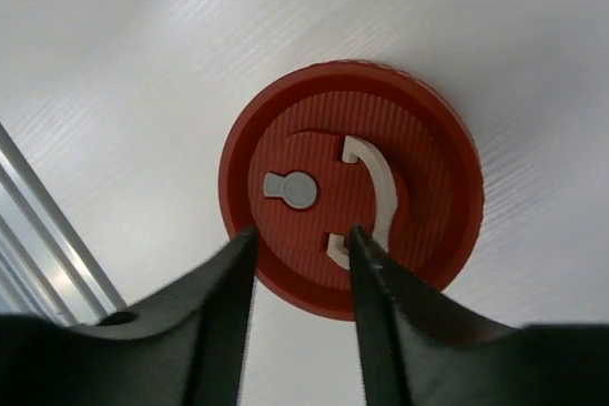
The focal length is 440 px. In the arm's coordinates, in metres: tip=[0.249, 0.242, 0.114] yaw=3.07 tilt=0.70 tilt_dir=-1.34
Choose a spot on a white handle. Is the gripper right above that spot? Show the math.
White handle: pixel (357, 148)
Spot straight below the gripper: (324, 201)
Error right in the picture ~ 0.013 m
Error up in the picture ~ 0.024 m
Picture right, in the arm's axes = (cos(yaw), sin(yaw)) = (cos(3.07), sin(3.07)) = (-0.997, 0.072)
Picture up, in the arm's axes = (-sin(yaw), cos(yaw)) = (-0.072, -0.997)
Move = error right * picture right + error up * picture up = 0.013 * (-0.997, 0.072) + 0.024 * (-0.072, -0.997) = (-0.015, -0.023) m
Target = tip + move = (0.249, 0.242) + (-0.015, -0.023) = (0.234, 0.219) m
Distance to move = sqrt((-0.015)**2 + (-0.023)**2) = 0.027 m
Lined up (within 0.02 m)? 0.027 >= 0.02, so no
